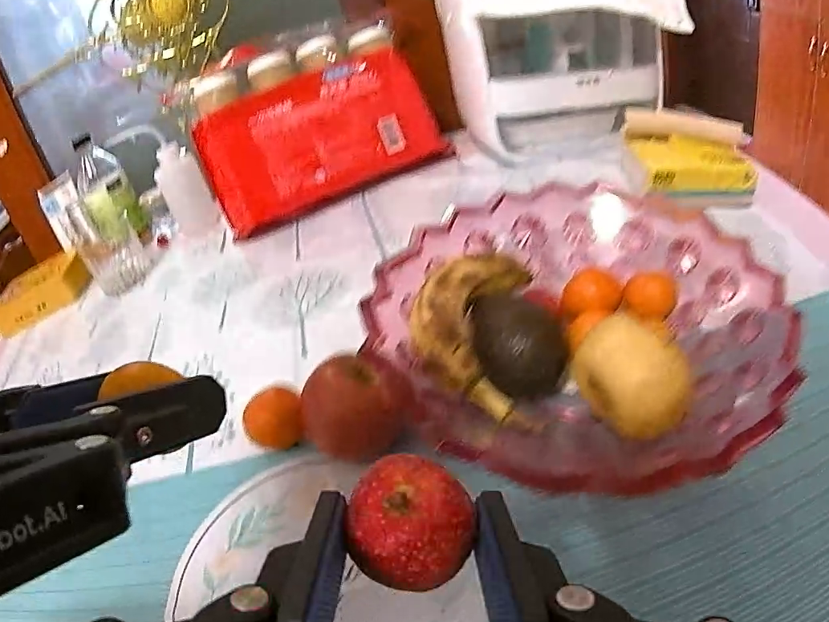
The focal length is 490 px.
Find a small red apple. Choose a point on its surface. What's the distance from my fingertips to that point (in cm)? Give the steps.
Where the fingertips would meet: at (413, 511), depth ~ 12.9 cm
Small red apple: at (410, 521), depth ~ 10.3 cm
Forward = object depth - fingertip depth = 10.3 - 12.9 = -2.6 cm
Right of the fingertips ~ -0.1 cm
Down from the fingertips ~ -0.5 cm
Total distance = sqrt(forward**2 + right**2 + down**2) = sqrt((-2.6)**2 + (-0.1)**2 + (-0.5)**2) = 2.6 cm
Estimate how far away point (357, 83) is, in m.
0.504
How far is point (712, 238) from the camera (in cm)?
29.9
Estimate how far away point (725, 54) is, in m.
1.980
